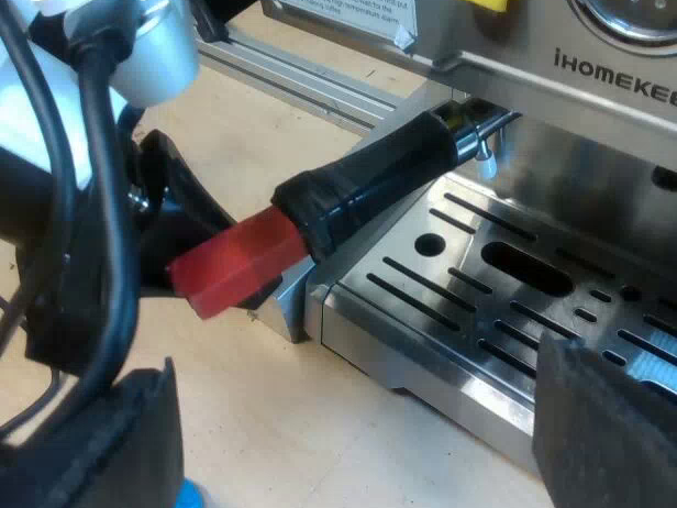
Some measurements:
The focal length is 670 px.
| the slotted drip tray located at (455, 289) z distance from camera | 15.1 inches |
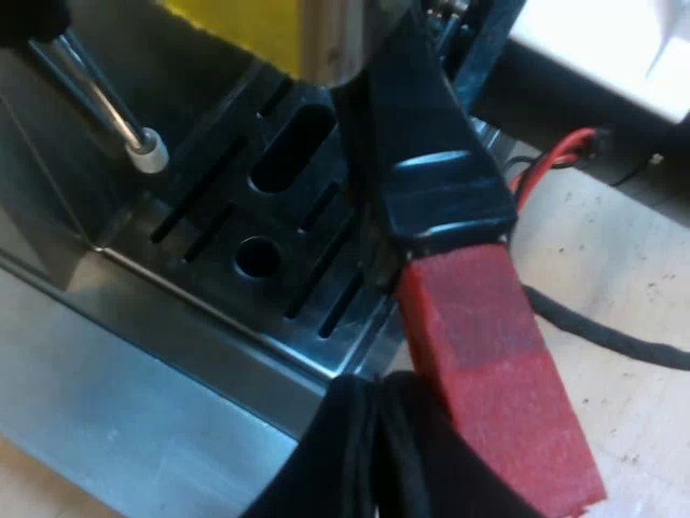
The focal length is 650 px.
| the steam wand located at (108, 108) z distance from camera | 8.8 inches |
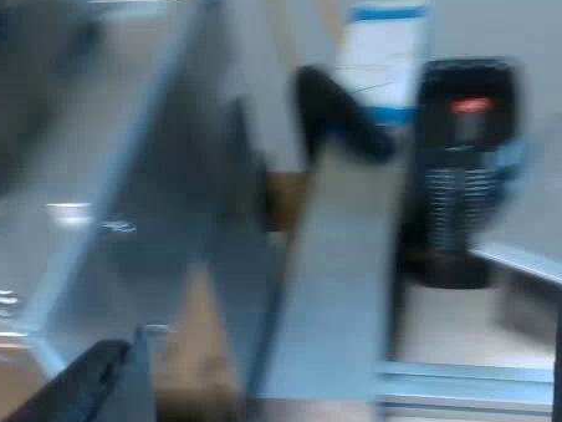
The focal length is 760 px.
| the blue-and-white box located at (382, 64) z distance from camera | 31.2 inches |
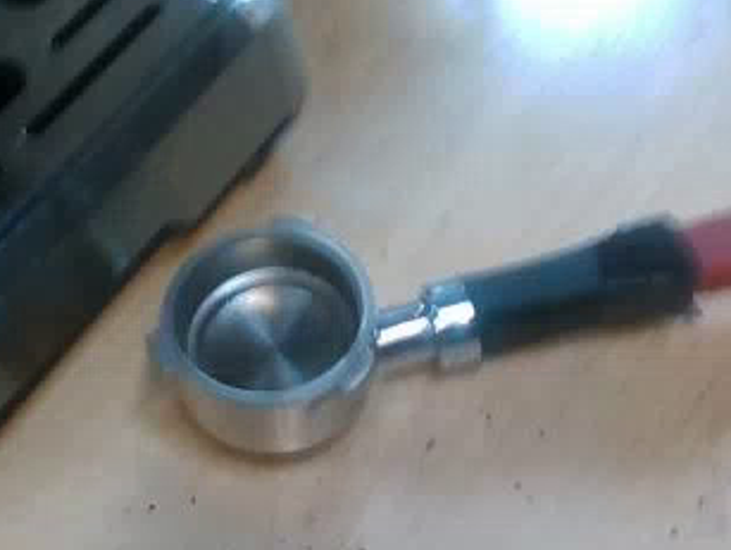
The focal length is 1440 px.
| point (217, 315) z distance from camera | 16.4 inches |
